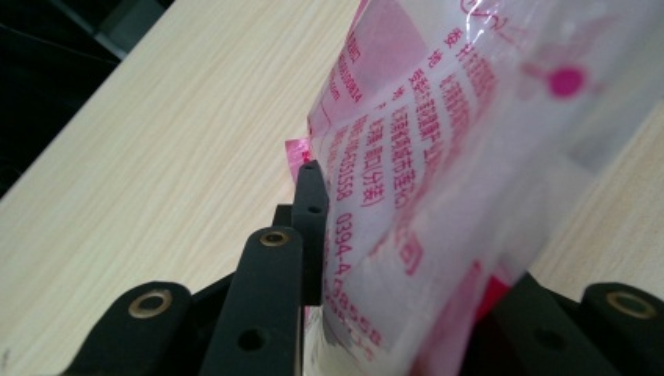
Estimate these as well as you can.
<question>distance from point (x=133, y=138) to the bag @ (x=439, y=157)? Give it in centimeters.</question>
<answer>I get 30.4 centimeters.</answer>
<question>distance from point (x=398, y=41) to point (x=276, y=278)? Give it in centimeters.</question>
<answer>I get 6.9 centimeters.</answer>
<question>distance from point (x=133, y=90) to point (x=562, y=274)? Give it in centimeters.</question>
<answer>I get 38.7 centimeters.</answer>
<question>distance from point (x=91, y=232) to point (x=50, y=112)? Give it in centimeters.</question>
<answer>I get 137.2 centimeters.</answer>
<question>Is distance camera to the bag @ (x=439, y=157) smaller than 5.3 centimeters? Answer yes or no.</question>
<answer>No.</answer>
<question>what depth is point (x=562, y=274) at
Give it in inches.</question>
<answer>4.7 inches.</answer>
